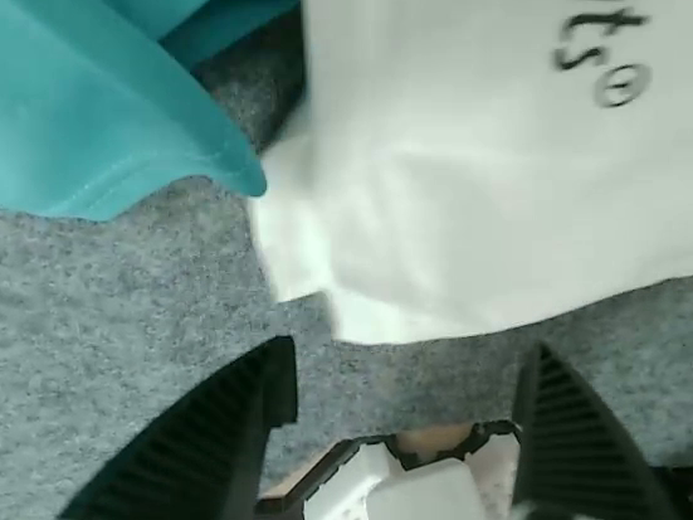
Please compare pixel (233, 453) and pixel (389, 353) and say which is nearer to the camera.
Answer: pixel (233, 453)
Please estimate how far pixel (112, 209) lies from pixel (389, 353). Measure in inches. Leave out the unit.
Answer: 4.2
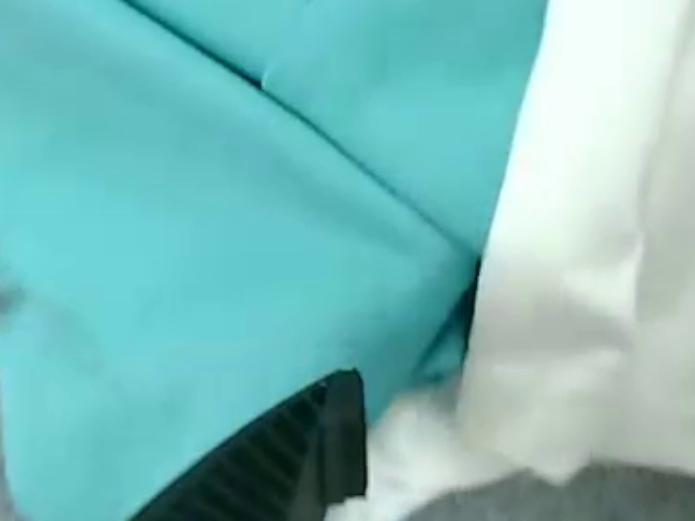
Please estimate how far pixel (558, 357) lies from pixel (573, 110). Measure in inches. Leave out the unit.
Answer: 1.6
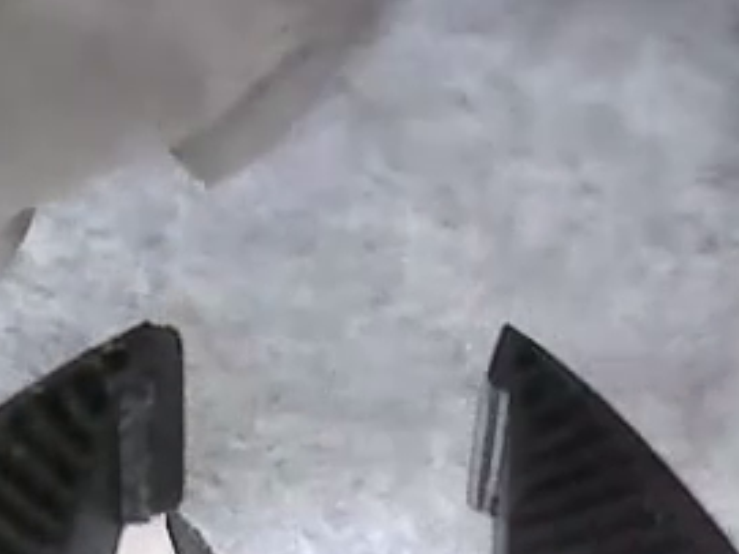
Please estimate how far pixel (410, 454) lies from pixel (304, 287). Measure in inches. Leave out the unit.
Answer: 1.6
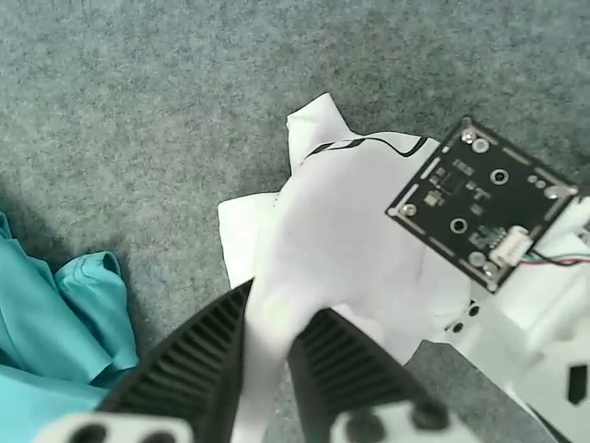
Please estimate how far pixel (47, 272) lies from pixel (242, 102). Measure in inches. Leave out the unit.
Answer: 6.1
